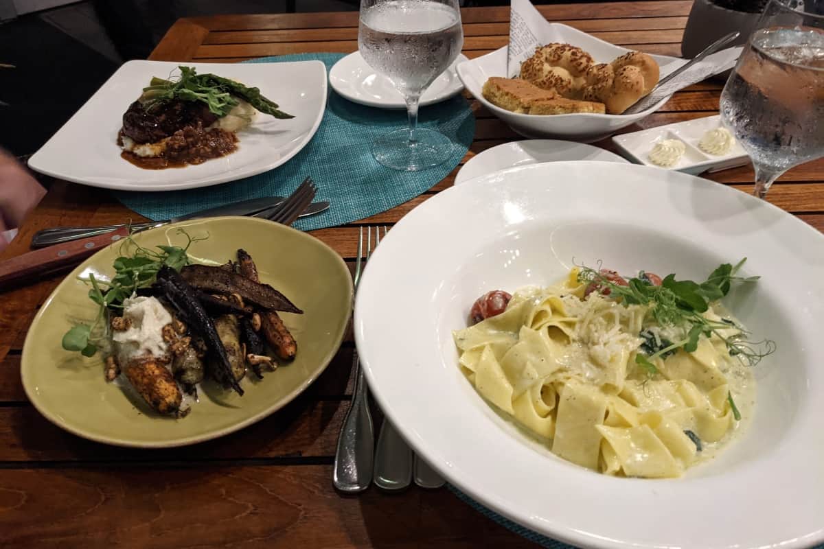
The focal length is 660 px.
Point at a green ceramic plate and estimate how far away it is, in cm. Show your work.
Pixel: (215, 407)
Opposite edges: (30, 400), (349, 276)
Apparent span = √((349 − 30)² + (400 − 276)²) = 342 px
True span ≈ 20.6 cm
Depth = focal length × true span ÷ apparent span = 660 × 20.6 ÷ 342 = 39.8 cm
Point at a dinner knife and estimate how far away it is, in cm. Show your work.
Pixel: (211, 211)
Opposite edges: (31, 239), (325, 202)
Apparent span = √((325 − 31)² + (239 − 202)²) = 296 px
True span ≈ 24.2 cm
Depth = focal length × true span ÷ apparent span = 660 × 24.2 ÷ 296 = 54.0 cm
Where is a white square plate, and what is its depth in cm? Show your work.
Pixel: (251, 155)
Opposite edges: (29, 160), (325, 103)
Apparent span = √((325 − 29)² + (160 − 103)²) = 301 px
True span ≈ 29.2 cm
Depth = focal length × true span ÷ apparent span = 660 × 29.2 ÷ 301 = 64.0 cm
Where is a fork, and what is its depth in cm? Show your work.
Pixel: (359, 412)
Opposite edges: (351, 491), (369, 226)
Apparent span = √((369 − 351)² + (491 − 226)²) = 266 px
True span ≈ 15.0 cm
Depth = focal length × true span ÷ apparent span = 660 × 15.0 ÷ 266 = 37.2 cm
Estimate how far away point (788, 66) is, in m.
0.401
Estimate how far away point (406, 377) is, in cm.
34.5
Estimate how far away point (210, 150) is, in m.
0.614
